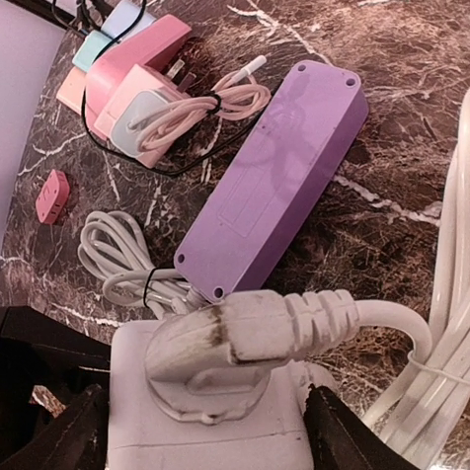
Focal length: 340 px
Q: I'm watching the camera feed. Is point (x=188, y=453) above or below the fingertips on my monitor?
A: Below.
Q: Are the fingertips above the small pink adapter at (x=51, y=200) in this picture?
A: No.
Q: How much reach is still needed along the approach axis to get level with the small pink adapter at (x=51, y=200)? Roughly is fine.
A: ~0.32 meters.
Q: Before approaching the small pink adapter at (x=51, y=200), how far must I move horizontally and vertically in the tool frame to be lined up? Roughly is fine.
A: 0.20 meters left and 0.05 meters down.
